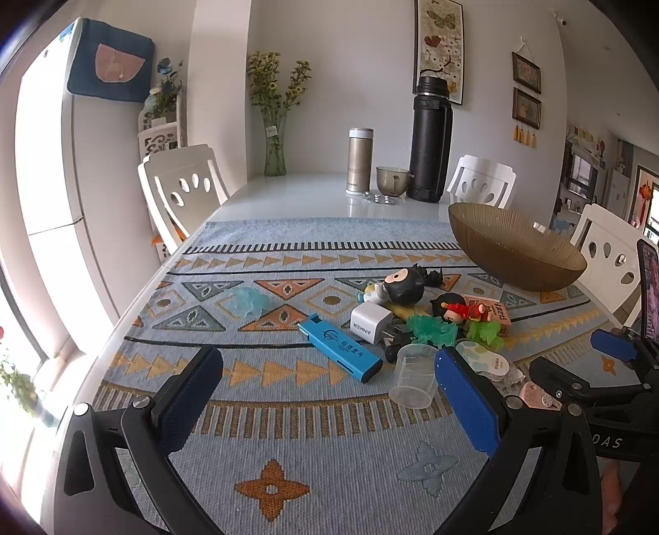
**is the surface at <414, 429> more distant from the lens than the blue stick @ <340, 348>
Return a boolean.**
false

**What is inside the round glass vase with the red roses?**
The vase is tall and holds yellow-green flowers, not red roses.

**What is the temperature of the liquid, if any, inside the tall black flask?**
The photo cannot show the temperature of anything inside the flask.

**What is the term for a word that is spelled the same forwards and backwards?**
A palindrome.

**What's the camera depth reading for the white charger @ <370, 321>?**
20.9 cm

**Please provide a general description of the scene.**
A dining table with white chairs is covered by a patterned grey-blue cloth, on which a cluster of small toys and other items lies. Further back are a wide brown bowl, a cup, two flasks and a vase of flowers. Dark gripper parts appear in the foreground, and framed pictures hang on the wall behind.

